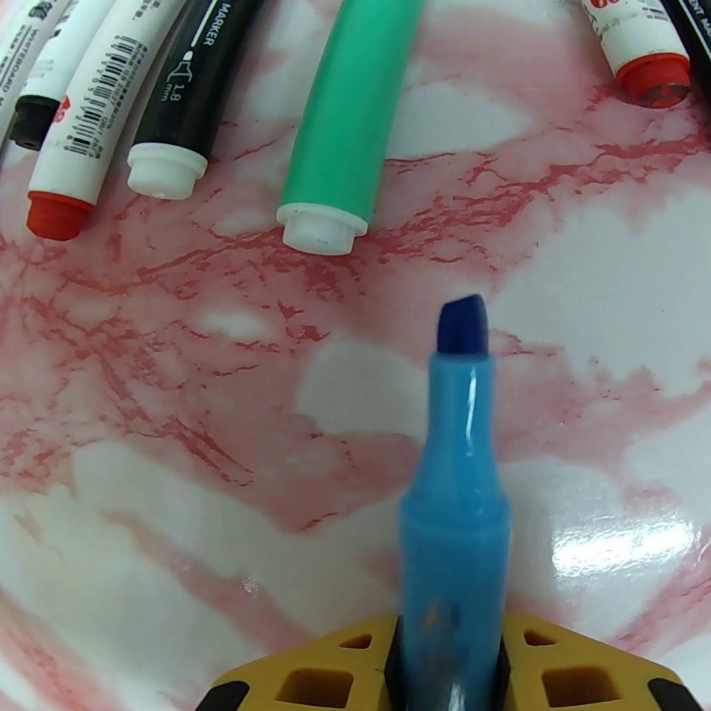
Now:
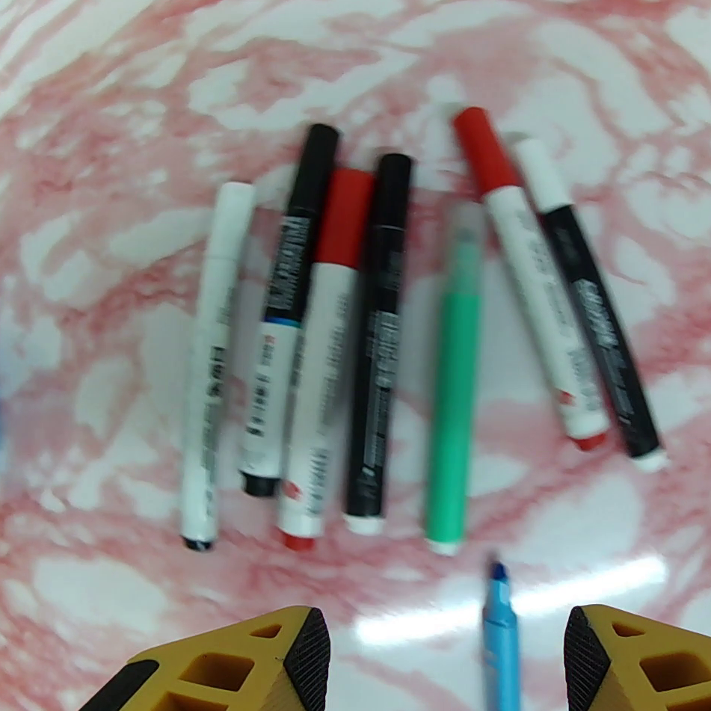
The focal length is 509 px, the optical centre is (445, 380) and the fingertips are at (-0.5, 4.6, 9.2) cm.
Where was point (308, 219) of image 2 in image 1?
out of view
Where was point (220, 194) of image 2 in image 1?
out of view
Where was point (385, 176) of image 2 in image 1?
out of view
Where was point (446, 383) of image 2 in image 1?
out of view
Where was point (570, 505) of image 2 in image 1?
[619, 219]
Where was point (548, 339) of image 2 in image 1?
out of view
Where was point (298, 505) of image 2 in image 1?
[58, 131]
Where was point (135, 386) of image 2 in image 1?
out of view
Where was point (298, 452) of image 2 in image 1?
[95, 47]
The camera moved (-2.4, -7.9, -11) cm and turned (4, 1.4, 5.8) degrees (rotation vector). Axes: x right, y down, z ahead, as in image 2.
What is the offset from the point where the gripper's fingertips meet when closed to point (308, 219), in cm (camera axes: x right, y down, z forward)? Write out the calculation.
Match in image 1: out of view, so can't triangulate
Estimated depth ≈ 17.5 cm
Right of the camera ≈ -5.1 cm
Down from the camera ≈ -5.9 cm
From the fingertips = (right, down, depth) - fingertips = (-5.1, -5.9, 17.5) - (-0.5, 4.6, 9.2) = (-4.6, -10.5, 8.3) cm
Is that point where the fingertips would close? no
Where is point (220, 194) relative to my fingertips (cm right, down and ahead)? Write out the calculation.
Match in image 1: out of view, so can't triangulate
Estimated depth ≈ 17.4 cm
Right of the camera ≈ -8.9 cm
Down from the camera ≈ -7.3 cm
From the fingertips = (right, down, depth) - fingertips = (-8.9, -7.3, 17.4) - (-0.5, 4.6, 9.2) = (-8.4, -11.9, 8.2) cm
Is that point where the fingertips would close? no
